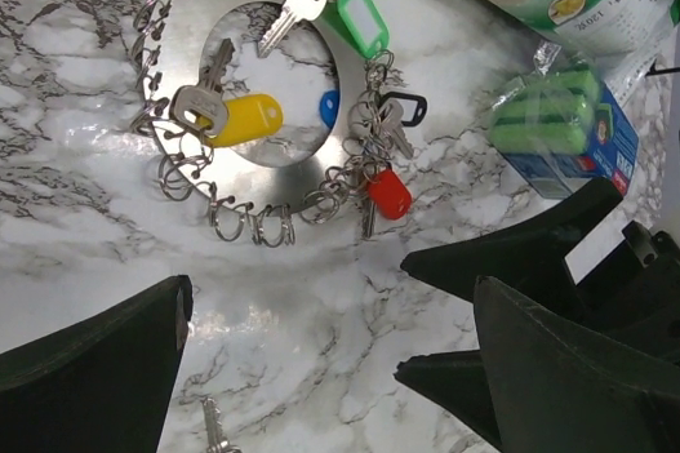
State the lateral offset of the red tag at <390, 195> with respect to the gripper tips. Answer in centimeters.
From here, 3.1 cm right.
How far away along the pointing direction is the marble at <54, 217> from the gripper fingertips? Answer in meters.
About 0.056 m.
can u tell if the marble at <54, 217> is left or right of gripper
Looks like left.
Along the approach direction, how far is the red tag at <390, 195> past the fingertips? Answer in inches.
Approximately 5.5 in.
